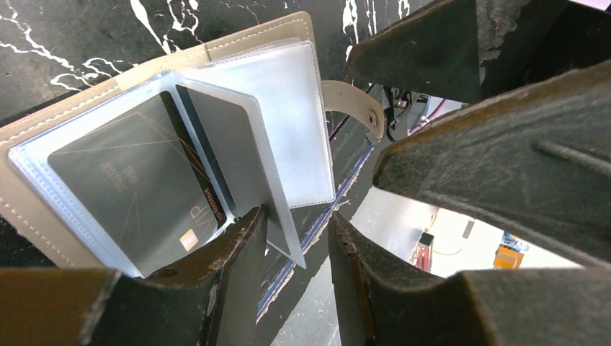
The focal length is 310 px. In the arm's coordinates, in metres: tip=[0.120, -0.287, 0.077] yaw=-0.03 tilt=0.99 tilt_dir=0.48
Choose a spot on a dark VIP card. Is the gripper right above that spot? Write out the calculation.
Dark VIP card: pixel (130, 167)
Going straight down, the gripper lands at: (236, 188)
Error right in the picture ≈ -0.048 m
Error up in the picture ≈ 0.027 m
Picture right, in the arm's axes = (cos(yaw), sin(yaw)) = (cos(-0.03), sin(-0.03)) = (1.000, -0.030)
Picture up, in the arm's axes = (-sin(yaw), cos(yaw)) = (0.030, 1.000)
Move = error right · picture right + error up · picture up = -0.048 · (1.000, -0.030) + 0.027 · (0.030, 1.000) = (-0.047, 0.028) m
Goal = tip + move = (0.120, -0.287) + (-0.047, 0.028) = (0.073, -0.259) m
Distance to move = √((-0.047)² + 0.028²) = 0.055 m
Lined up (within 0.02 m)? 0.055 ≥ 0.02, so no
